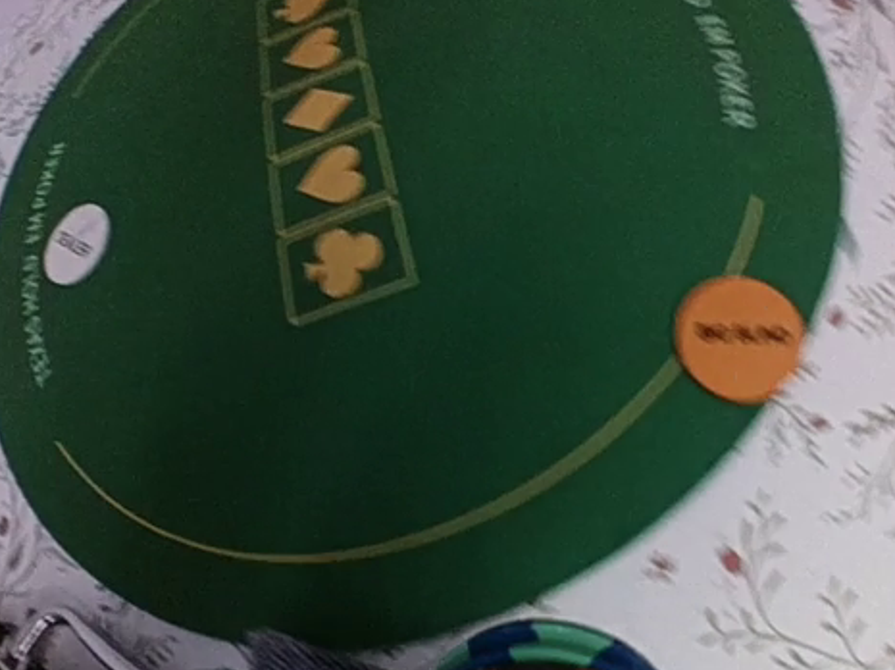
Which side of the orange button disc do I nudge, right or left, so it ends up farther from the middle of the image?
Left
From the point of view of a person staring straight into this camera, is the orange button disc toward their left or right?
Left
